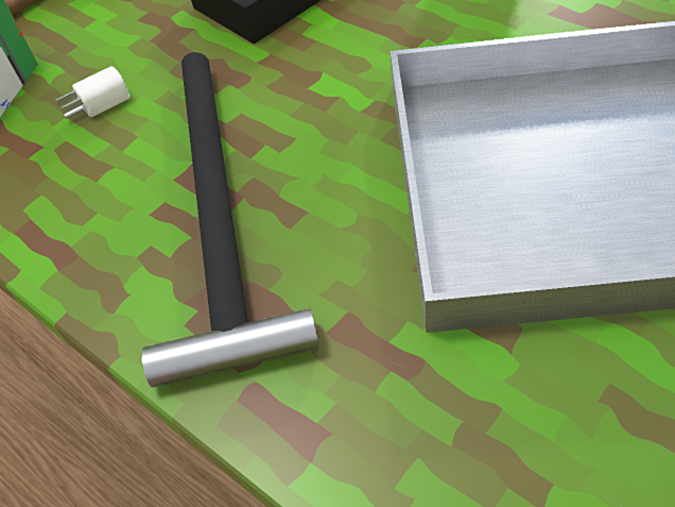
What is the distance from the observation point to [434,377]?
0.47 meters

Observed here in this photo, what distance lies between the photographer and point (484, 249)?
519mm

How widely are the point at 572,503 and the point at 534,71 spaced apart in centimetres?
36.8

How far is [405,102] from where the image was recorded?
2.036 feet

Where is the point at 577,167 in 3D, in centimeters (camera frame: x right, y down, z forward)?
(18.5, -6.6, 55.6)

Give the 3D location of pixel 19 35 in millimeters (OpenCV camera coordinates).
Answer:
(-291, -199, 678)

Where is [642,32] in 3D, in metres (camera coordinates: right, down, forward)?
(0.253, -0.183, 0.597)

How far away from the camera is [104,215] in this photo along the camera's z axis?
0.58m

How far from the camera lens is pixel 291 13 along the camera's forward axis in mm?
707

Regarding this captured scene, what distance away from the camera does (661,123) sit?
0.57m

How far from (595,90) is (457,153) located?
0.14 metres

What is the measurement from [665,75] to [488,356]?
31.2 centimetres

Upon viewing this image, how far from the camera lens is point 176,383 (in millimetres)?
484

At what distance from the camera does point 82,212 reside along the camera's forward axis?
23.09 inches

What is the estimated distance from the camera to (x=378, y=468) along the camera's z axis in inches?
17.13

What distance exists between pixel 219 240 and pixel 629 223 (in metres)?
0.29
